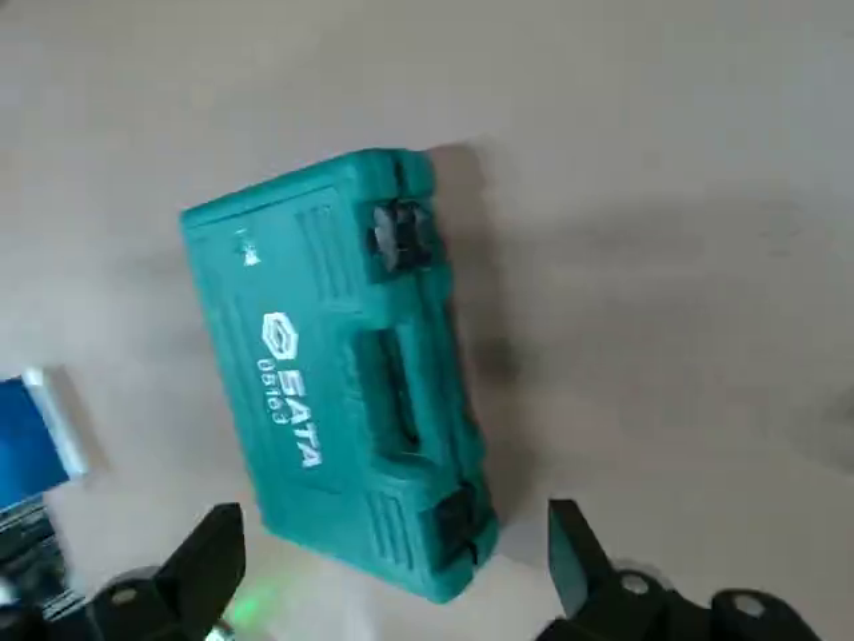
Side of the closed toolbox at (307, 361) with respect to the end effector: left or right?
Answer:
left
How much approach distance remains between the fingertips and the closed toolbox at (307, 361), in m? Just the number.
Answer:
0.265
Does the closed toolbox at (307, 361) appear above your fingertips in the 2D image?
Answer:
yes
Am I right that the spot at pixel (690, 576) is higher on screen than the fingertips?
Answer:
no
